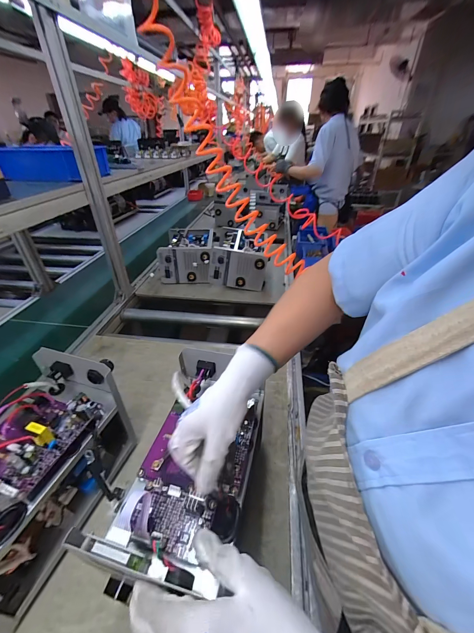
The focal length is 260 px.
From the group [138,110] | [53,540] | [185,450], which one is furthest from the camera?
[138,110]

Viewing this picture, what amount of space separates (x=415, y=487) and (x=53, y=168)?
1.085m

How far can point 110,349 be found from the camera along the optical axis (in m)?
0.781

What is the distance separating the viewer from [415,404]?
18.0 cm

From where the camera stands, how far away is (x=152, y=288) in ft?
3.489

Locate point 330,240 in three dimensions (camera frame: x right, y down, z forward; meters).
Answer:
(0.439, -0.356, 1.230)

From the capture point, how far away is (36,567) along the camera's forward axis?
379 millimetres

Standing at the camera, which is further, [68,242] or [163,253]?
[68,242]

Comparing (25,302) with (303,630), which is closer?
(303,630)

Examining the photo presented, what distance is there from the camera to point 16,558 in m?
0.337

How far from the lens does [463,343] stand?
168 mm

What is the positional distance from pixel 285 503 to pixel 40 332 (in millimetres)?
885

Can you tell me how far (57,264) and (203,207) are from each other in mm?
1261

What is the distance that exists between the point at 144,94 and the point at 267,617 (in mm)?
2553

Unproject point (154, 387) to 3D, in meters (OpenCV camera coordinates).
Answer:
(-0.212, 0.180, 0.666)

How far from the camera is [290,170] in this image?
1842mm

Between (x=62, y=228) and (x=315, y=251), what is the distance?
1691mm

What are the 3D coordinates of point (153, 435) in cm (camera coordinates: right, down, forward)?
(-17.9, 25.2, 55.5)

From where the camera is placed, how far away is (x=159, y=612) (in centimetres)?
20.3

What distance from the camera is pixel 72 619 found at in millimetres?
348

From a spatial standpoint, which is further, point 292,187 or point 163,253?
point 292,187

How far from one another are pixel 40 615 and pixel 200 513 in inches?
11.18

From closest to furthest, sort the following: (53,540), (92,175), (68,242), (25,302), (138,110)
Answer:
1. (53,540)
2. (92,175)
3. (25,302)
4. (68,242)
5. (138,110)
